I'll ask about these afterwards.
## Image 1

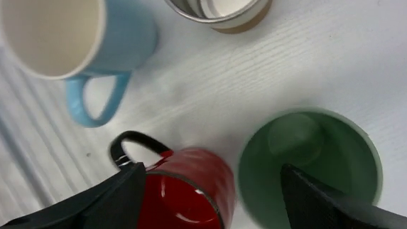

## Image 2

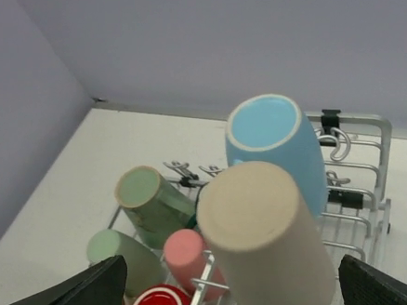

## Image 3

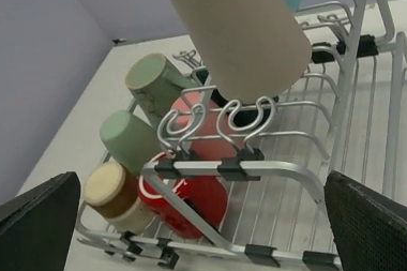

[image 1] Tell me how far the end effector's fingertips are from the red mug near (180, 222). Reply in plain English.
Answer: The gap between the jaw tips and the red mug near (180, 222) is about 147 millimetres.
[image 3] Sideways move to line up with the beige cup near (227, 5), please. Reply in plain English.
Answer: The sideways correction needed to align the end effector with the beige cup near (227, 5) is 17 millimetres right.
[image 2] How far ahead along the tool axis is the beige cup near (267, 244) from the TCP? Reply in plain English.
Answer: The fingertips would come level with the beige cup near (267, 244) after a forward move of 25 millimetres.
